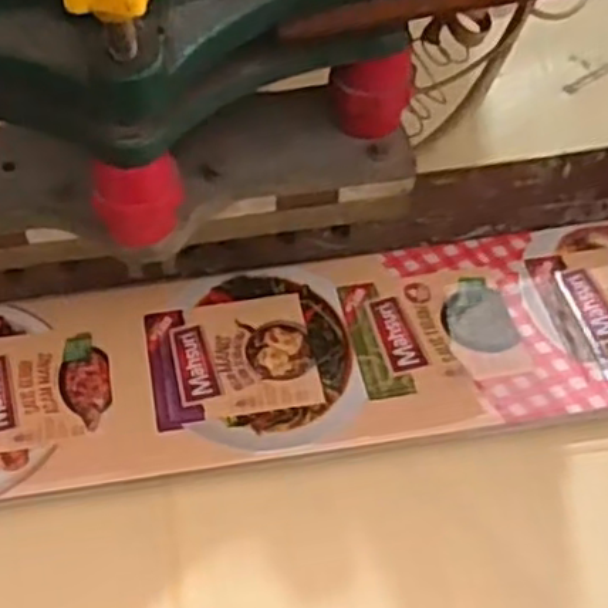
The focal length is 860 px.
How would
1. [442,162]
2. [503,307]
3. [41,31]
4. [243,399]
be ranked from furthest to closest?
[442,162]
[503,307]
[243,399]
[41,31]

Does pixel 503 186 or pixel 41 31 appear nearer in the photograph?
pixel 41 31

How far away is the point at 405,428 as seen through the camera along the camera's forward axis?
1.441 feet

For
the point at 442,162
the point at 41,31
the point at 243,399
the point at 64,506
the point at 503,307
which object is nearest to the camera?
the point at 41,31

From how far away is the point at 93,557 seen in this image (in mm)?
391

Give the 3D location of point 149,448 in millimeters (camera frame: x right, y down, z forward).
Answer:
(-78, 73, 423)

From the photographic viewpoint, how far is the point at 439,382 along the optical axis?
1.494 feet

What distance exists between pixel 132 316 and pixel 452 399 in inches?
6.99

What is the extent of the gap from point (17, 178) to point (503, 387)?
0.871 feet

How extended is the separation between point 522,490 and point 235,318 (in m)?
0.173

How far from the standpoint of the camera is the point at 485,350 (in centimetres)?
47.2

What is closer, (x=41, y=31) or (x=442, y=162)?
(x=41, y=31)

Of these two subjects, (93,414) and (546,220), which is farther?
(546,220)

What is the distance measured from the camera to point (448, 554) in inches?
16.18

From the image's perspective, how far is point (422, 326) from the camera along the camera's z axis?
0.480 metres

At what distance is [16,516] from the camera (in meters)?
0.397

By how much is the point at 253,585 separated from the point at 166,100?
222mm

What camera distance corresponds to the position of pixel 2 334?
46.5cm

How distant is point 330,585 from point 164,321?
17.0 centimetres

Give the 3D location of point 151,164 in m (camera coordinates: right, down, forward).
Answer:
(-0.063, -0.056, 0.351)

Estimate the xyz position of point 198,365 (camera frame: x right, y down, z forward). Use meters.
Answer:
(-0.057, 0.034, 0.457)

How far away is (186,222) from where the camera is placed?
1.281ft
